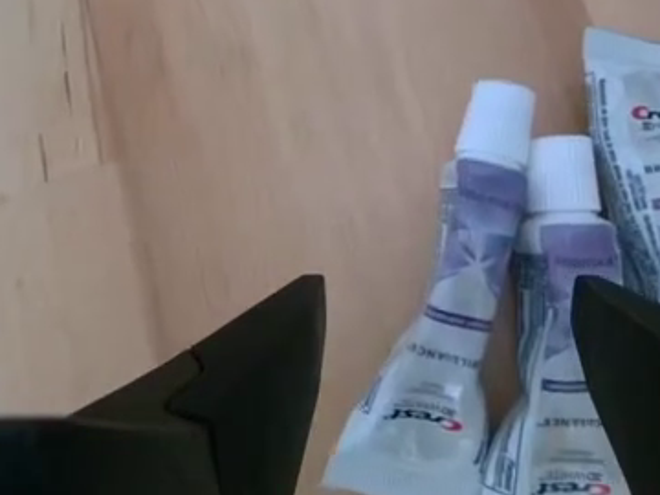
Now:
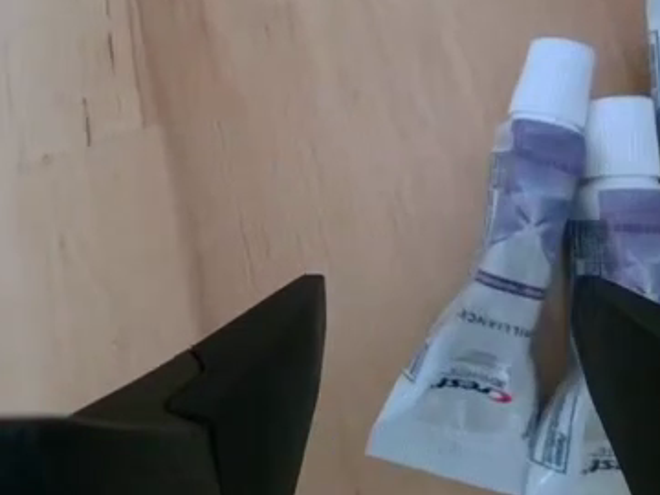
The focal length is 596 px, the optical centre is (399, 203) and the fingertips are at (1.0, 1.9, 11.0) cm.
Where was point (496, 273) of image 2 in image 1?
[443, 308]
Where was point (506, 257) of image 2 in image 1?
[453, 292]
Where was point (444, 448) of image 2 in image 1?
[399, 476]
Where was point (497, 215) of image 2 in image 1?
[446, 250]
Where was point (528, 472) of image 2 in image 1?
out of view
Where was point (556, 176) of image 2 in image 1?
[499, 214]
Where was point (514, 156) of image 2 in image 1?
[460, 195]
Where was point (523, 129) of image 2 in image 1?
[468, 170]
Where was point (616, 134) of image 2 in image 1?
[556, 172]
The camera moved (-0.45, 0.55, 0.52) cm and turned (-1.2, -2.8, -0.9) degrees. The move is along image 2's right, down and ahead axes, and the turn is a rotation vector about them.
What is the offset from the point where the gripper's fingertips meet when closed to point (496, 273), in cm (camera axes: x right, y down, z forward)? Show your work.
Match in image 1: (443, 308)
Lens distortion: small
Without the rotation = (443, 308) rotated by (1.2, 2.8, 0.9) degrees = (471, 297)
Disparity in x = 471 - 496 = -25 px
Pixels from centre = 471 - 399 = 72 px
Depth = (focal length * move right - pixels from centre * move ahead) / disparity = (596 * (-0.45) - 72 * 0.52) / (-25) = (-268.2 - 37.44) / (-25) = -305.64 / (-25) = 12.2 cm
Right of the camera = (x - centre x) * depth / focal length = (496 - 399) * 12.2 / 596 = 2.0 cm
Down from the camera = (y - centre y) * depth / focal length = (273 - 203) * 12.2 / 596 = 1.4 cm
Offset = (right, down, depth) - fingertips = (2.0, 1.4, 12.2) - (1.0, 1.9, 11.0) = (1.0, -0.5, 1.2) cm
Would the fingertips close on that exact spot? maybe
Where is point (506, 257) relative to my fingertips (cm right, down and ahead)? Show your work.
Match in image 1: (453, 292)
Lens distortion: small
Without the rotation = (453, 292) rotated by (1.2, 2.8, 0.9) degrees = (481, 281)
Disparity in x = 481 - 506 = -25 px
Pixels from centre = 481 - 399 = 82 px
Depth = (focal length * move right - pixels from centre * move ahead) / disparity = (596 * (-0.45) - 82 * 0.52) / (-25) = (-268.2 - 42.64) / (-25) = -310.84 / (-25) = 12.4 cm
Right of the camera = (x - centre x) * depth / focal length = (506 - 399) * 12.4 / 596 = 2.2 cm
Down from the camera = (y - centre y) * depth / focal length = (257 - 203) * 12.4 / 596 = 1.1 cm
Offset = (right, down, depth) - fingertips = (2.2, 1.1, 12.4) - (1.0, 1.9, 11.0) = (1.2, -0.8, 1.4) cm
Would the fingertips close on that exact spot? no
